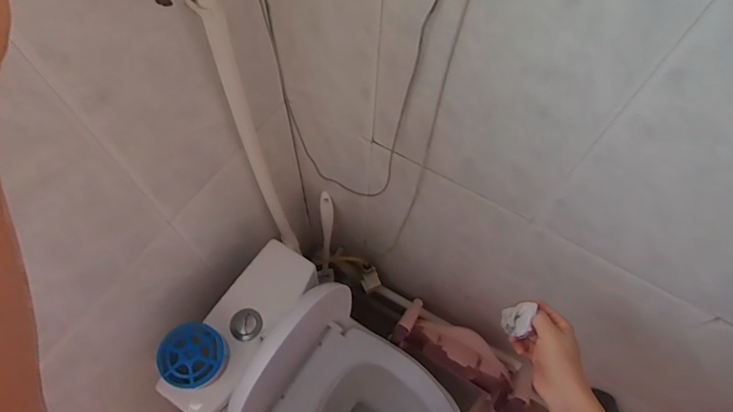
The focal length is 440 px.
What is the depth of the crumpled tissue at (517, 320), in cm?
55.1
